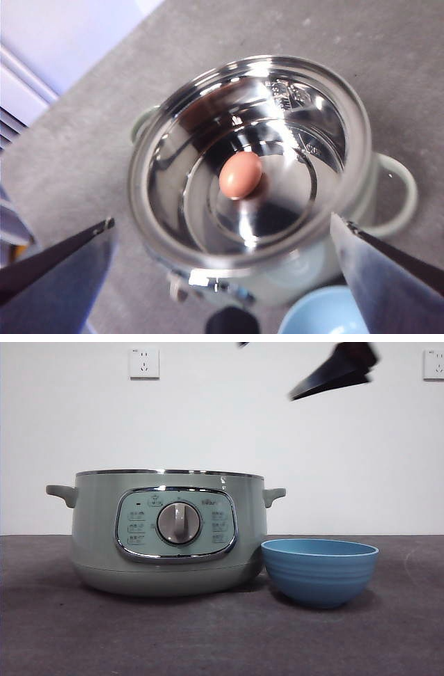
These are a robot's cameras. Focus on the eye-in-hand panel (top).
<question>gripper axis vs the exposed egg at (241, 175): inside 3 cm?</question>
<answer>no</answer>
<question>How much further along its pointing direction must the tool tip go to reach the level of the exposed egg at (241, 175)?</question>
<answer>19.3 cm</answer>
